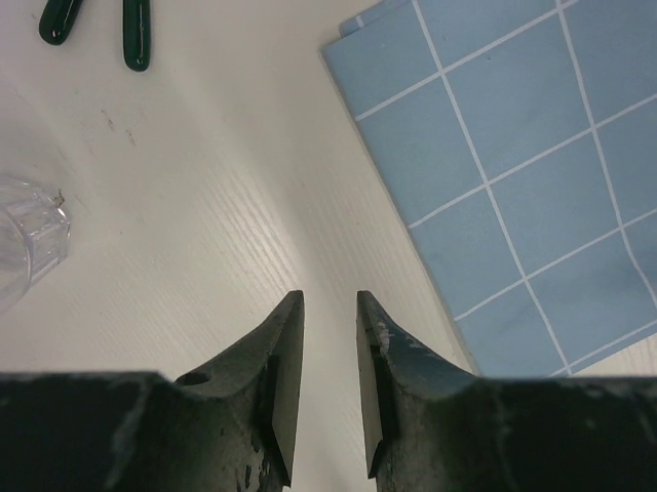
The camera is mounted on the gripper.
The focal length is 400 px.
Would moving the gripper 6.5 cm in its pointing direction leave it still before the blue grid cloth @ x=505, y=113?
yes

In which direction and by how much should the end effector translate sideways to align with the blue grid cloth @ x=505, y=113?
About 118 mm to the right.

